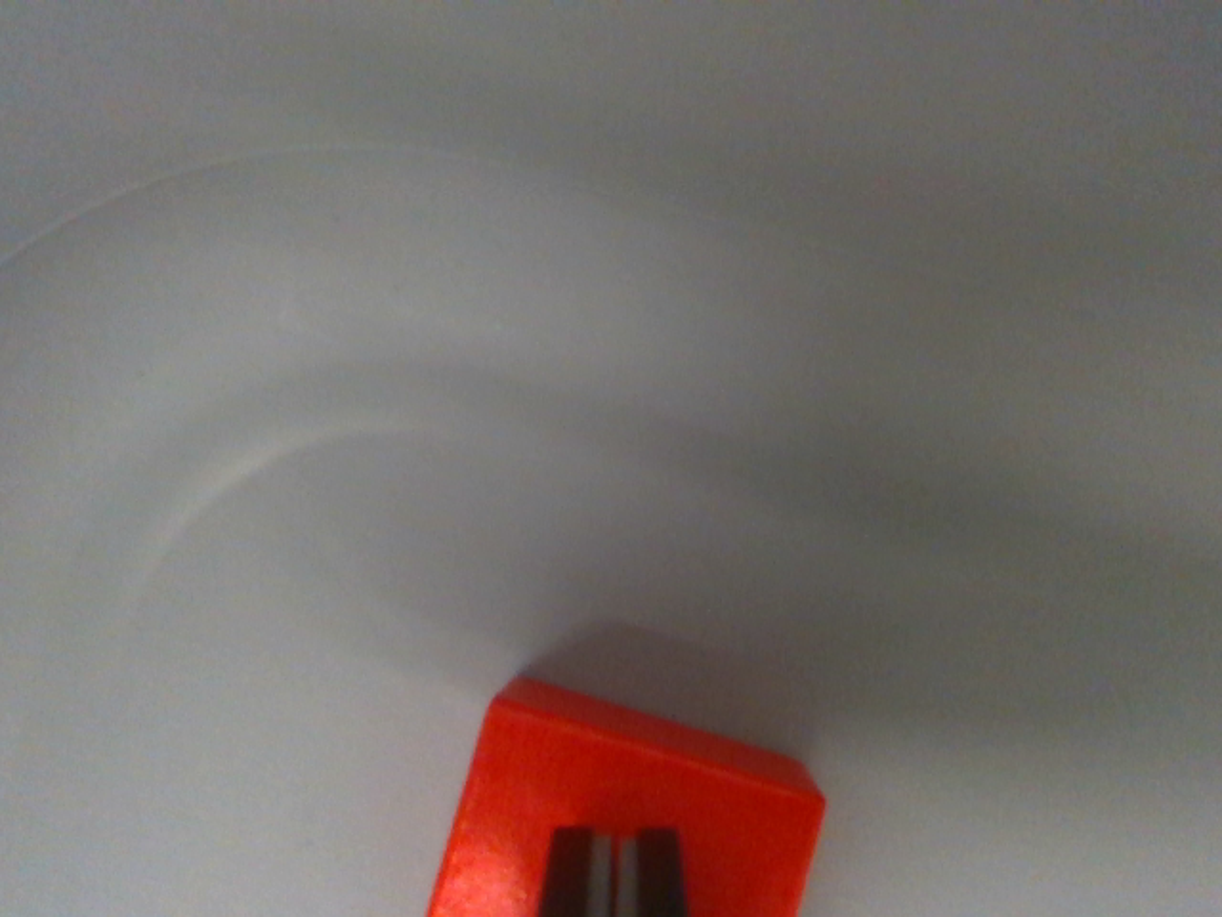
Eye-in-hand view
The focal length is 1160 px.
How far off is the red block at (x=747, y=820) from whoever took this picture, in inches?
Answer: About 6 in.
